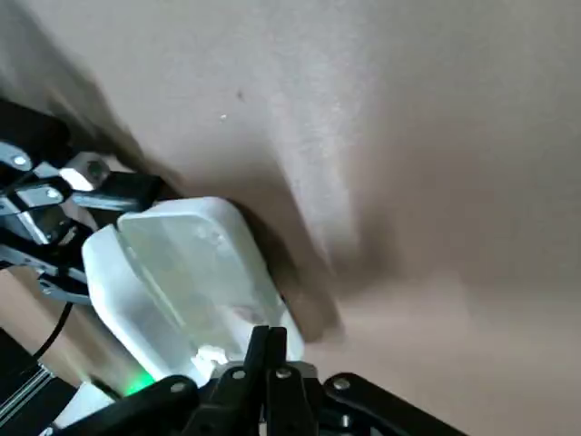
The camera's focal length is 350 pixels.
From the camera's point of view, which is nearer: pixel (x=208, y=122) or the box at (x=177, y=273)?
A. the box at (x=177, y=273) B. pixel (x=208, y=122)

B

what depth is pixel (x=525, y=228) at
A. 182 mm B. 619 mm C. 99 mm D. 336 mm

C

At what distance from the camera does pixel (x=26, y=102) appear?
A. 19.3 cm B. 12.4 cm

A

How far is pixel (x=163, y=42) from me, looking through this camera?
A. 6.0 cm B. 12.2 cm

B

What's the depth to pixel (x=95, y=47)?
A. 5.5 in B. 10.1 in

A

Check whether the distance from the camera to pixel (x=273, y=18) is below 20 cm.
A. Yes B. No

A

